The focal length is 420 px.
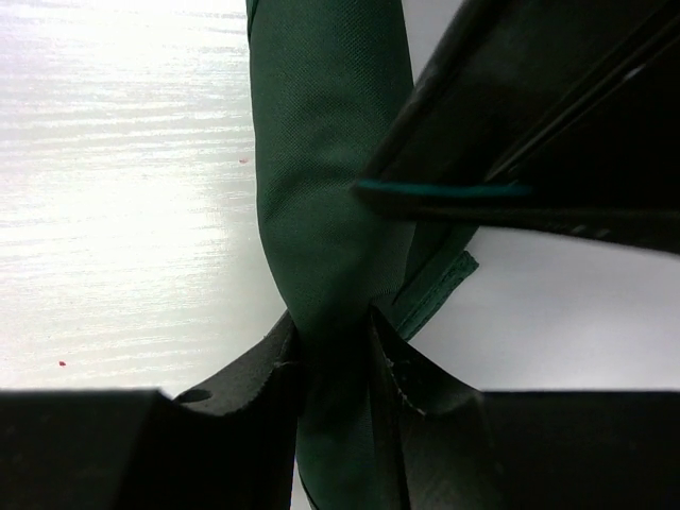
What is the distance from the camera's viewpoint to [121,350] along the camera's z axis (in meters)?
0.148

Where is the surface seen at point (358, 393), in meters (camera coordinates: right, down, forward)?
(0.007, 0.045, 0.134)

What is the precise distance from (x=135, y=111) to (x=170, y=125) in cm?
1.1

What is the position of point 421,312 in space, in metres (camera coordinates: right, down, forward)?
(0.032, 0.022, 0.160)

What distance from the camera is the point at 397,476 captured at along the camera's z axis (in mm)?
69

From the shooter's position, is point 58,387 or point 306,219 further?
point 58,387

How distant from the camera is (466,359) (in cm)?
17.1

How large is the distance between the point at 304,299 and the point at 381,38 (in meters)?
0.078

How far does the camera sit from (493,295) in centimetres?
16.5

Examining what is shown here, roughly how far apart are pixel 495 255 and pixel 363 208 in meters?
0.071

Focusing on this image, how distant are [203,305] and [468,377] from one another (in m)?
0.111

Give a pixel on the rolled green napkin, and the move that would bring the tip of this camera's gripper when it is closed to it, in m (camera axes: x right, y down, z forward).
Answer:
[324, 191], offset (-0.002, -0.039, -0.032)

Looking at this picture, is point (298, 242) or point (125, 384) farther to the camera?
point (125, 384)

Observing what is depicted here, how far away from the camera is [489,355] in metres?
0.172

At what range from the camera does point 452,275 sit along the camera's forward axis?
157 mm

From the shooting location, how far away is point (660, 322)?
7.13 inches

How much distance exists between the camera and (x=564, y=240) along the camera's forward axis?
0.163 meters
